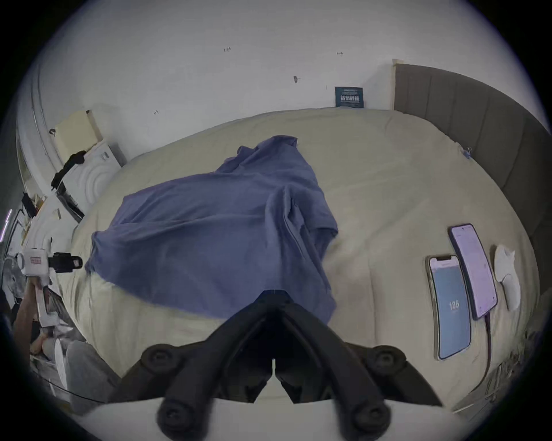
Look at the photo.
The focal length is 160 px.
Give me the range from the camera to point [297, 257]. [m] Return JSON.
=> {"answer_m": 0.186}
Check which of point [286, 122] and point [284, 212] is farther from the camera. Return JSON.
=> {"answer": "point [286, 122]"}
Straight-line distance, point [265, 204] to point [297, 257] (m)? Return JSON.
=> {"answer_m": 0.101}
